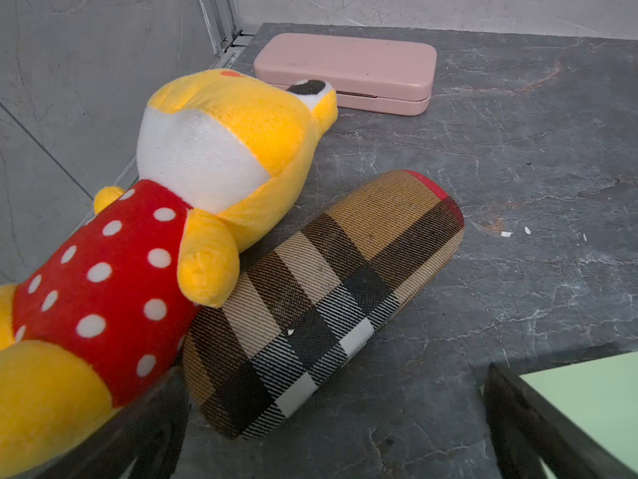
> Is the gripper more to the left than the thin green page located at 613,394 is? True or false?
true
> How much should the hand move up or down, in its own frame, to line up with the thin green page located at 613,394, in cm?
down 3.3 cm
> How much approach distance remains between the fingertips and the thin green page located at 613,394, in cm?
about 2.0 cm
